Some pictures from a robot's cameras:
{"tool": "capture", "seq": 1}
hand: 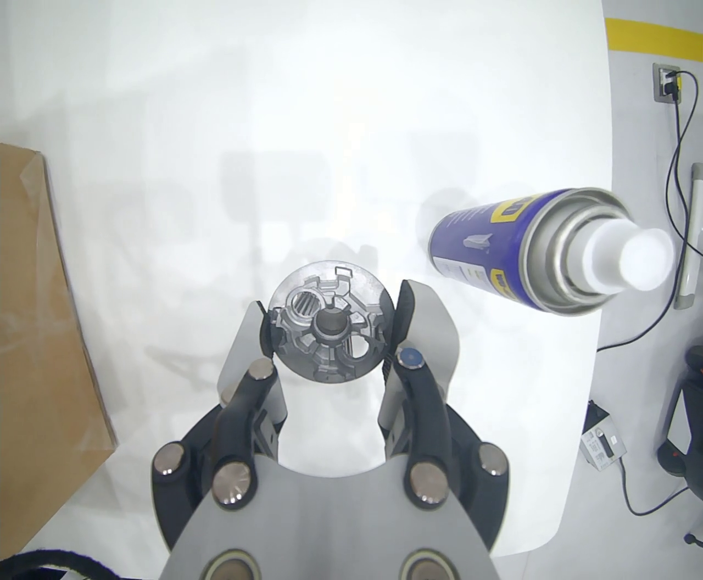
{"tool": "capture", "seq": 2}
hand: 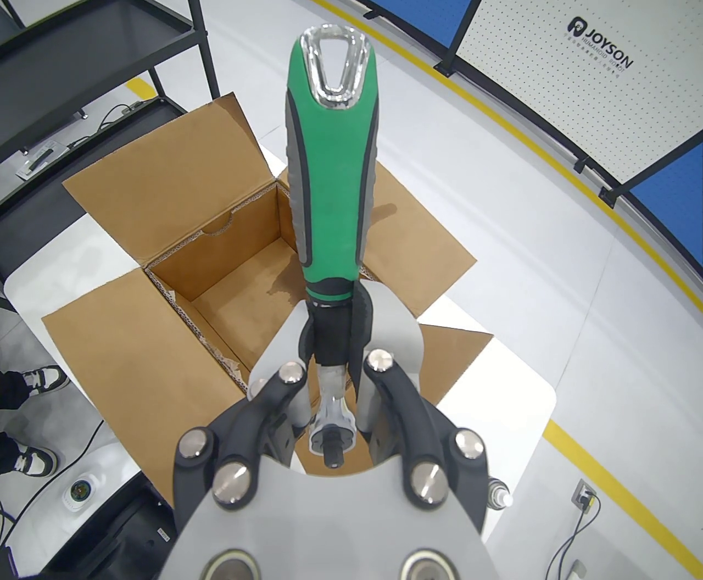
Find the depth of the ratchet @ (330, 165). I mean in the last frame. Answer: 3.3in
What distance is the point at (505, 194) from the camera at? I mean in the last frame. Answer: 62.5in
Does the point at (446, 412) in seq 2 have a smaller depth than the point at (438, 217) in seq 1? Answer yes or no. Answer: no
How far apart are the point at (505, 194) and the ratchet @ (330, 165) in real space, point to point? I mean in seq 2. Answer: 74.9in
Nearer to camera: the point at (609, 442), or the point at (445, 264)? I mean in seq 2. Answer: the point at (445, 264)
